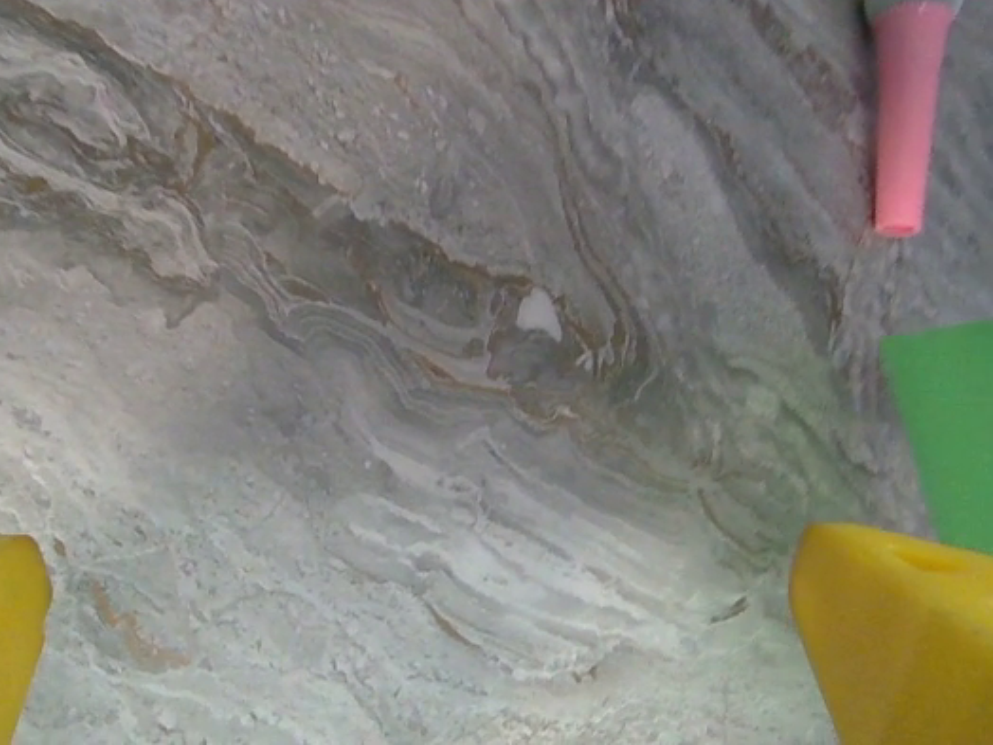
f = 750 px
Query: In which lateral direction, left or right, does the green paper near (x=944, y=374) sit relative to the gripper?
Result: Right
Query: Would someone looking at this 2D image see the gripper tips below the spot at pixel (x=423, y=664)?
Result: No
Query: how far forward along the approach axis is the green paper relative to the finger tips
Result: About 212mm
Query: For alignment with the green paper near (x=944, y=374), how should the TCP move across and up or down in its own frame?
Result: Right 236mm; down 102mm
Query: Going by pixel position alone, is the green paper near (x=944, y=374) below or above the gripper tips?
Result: Above
